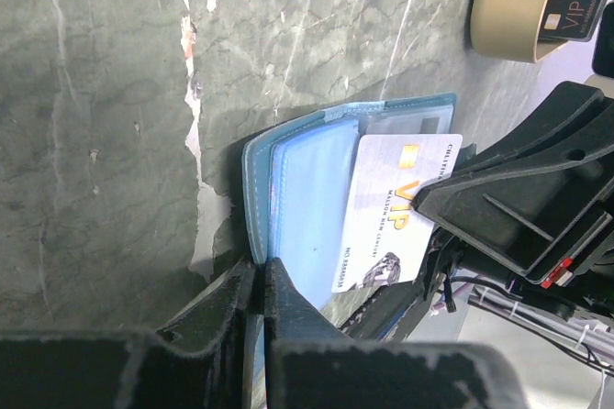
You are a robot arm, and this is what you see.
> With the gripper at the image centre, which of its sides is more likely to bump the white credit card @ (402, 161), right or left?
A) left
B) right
B)
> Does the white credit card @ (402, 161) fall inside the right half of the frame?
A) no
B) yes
B)
